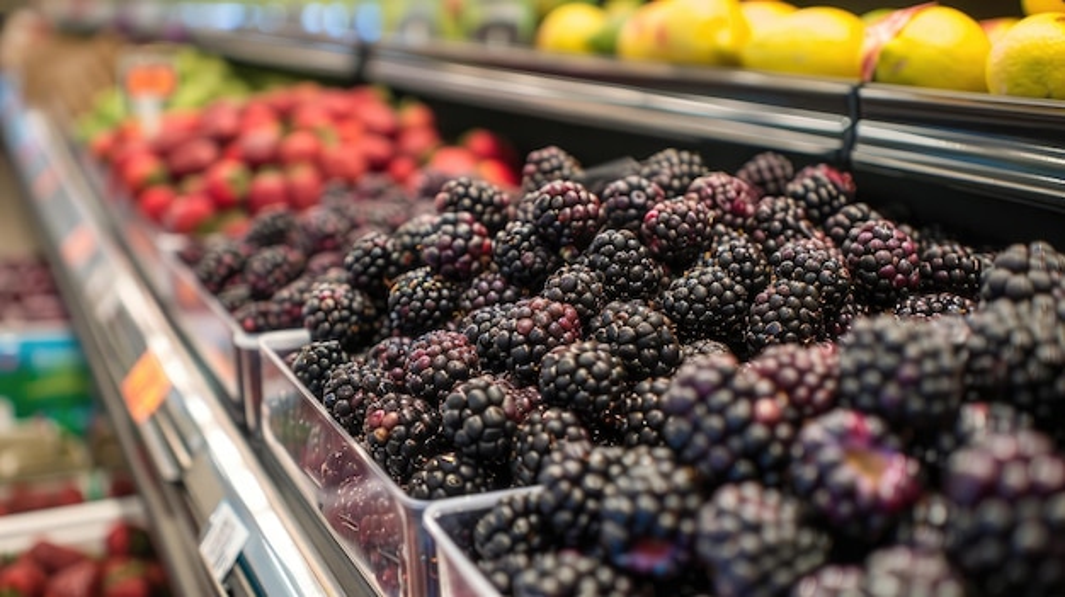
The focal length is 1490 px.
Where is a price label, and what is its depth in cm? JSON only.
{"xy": [223, 541], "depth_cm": 55.3}
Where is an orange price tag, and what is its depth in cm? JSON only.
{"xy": [145, 386], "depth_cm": 70.1}
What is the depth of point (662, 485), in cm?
40.5
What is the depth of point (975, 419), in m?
0.392
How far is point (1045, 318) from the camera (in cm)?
40.5
